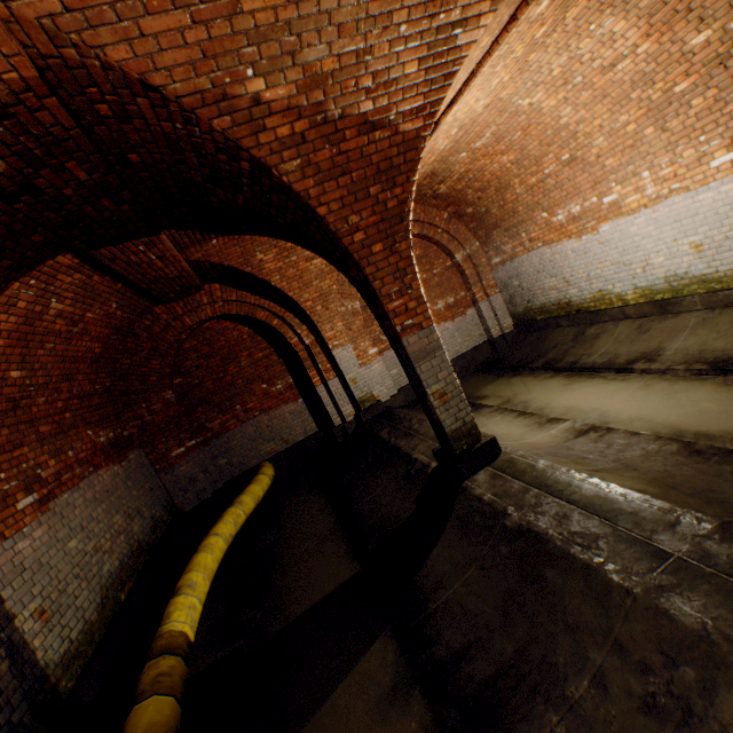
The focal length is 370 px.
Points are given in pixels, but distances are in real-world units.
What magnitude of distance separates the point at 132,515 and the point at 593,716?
6.65 meters

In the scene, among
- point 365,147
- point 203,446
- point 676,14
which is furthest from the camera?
point 203,446

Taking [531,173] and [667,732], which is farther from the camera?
[531,173]

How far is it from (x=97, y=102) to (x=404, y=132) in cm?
252

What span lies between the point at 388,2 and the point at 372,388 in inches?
283

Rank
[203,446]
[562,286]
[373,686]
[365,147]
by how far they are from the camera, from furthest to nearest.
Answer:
1. [203,446]
2. [562,286]
3. [365,147]
4. [373,686]

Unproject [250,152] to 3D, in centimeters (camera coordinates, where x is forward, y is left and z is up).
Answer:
(306, 97, 178)

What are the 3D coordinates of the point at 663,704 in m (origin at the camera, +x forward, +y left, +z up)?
(1.89, -1.53, -1.74)

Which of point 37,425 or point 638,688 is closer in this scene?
point 638,688

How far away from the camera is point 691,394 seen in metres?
4.72

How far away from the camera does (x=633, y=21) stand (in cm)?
432

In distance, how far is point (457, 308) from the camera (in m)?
10.2

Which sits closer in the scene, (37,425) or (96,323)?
(37,425)

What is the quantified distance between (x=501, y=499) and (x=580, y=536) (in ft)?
2.96

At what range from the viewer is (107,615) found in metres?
4.51

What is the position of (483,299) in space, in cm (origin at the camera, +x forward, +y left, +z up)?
(1014, -325, 185)

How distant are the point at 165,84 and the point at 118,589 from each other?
5.84 metres

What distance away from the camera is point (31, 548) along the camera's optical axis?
12.9 feet

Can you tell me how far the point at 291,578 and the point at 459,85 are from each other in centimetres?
685

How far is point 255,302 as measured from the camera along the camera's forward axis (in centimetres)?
837

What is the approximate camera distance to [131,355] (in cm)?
768

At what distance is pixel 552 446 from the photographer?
4.66 m

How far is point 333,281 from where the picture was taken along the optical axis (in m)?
8.30
